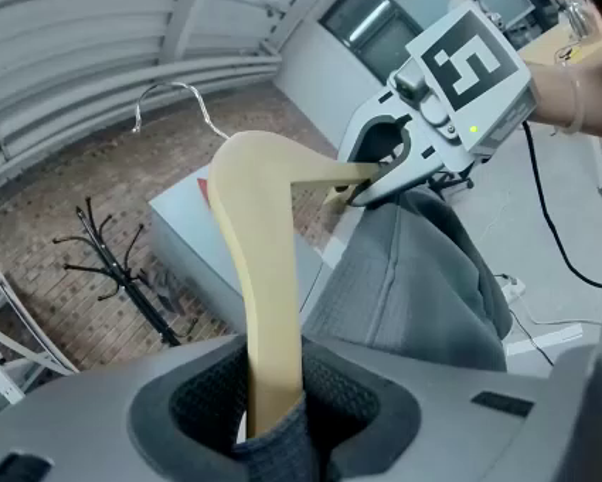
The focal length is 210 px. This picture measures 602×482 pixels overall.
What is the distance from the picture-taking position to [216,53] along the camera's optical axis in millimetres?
1851

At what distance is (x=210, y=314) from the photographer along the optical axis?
1321 mm

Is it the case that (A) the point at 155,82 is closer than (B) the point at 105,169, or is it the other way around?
(B) the point at 105,169

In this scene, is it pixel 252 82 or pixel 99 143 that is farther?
pixel 252 82

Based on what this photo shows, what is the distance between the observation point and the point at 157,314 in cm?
73.4

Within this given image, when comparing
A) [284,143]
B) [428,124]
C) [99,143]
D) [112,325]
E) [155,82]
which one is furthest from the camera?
[155,82]

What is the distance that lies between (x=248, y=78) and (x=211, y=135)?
4.347ft

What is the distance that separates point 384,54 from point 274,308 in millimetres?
3723

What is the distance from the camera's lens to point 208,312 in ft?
4.323

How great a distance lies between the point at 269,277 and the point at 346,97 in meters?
3.510

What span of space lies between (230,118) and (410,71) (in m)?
2.455

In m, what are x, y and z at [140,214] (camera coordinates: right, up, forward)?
(-1.082, 0.174, 1.201)

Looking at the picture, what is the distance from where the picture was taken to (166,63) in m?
1.404

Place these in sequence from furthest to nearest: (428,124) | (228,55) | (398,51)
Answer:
(398,51)
(228,55)
(428,124)

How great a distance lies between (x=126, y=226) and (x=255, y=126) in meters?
1.851

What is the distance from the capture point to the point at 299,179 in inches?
5.17

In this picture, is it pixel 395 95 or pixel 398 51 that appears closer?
pixel 395 95

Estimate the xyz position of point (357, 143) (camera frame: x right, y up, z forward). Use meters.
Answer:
(0.059, 0.096, 0.202)

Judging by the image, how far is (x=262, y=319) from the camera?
91 millimetres

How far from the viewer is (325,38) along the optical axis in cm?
229.1

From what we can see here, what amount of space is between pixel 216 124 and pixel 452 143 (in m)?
2.329

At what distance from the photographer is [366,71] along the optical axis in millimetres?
2463

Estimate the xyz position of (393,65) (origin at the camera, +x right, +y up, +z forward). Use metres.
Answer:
(1.399, 2.447, 2.455)
